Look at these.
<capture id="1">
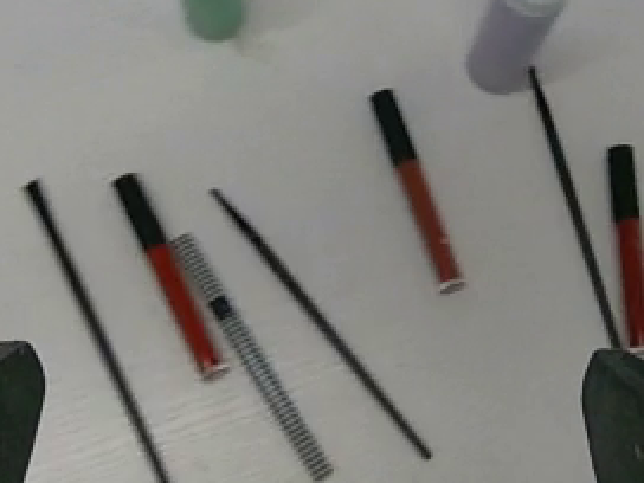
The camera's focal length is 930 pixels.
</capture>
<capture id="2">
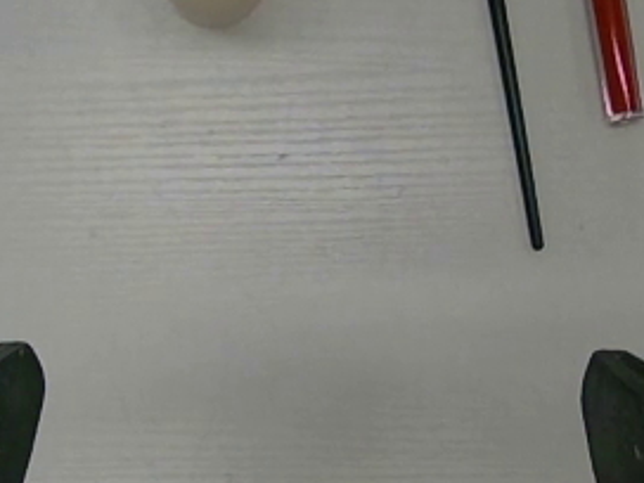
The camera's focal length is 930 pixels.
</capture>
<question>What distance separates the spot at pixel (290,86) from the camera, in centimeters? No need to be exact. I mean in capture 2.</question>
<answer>34 centimetres</answer>
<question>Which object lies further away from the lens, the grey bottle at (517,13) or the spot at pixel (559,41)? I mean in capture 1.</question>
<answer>The spot at pixel (559,41)</answer>
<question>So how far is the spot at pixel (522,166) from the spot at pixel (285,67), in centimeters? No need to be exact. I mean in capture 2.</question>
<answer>9 centimetres</answer>
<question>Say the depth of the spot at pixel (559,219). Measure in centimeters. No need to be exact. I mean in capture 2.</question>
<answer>34 centimetres</answer>
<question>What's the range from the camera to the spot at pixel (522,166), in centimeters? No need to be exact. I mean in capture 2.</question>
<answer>34 centimetres</answer>
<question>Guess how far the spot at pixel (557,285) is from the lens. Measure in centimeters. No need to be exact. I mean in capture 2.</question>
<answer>34 centimetres</answer>
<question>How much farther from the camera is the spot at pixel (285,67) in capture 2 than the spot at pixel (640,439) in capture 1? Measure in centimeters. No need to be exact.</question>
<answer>22 centimetres</answer>
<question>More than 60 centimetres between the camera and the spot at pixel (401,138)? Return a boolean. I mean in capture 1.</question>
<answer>False</answer>
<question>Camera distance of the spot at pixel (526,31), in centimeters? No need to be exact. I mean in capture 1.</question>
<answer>41 centimetres</answer>
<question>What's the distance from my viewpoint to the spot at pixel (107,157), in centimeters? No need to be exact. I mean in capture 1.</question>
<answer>45 centimetres</answer>
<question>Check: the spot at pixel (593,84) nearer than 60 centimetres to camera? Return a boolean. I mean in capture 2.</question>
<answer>True</answer>
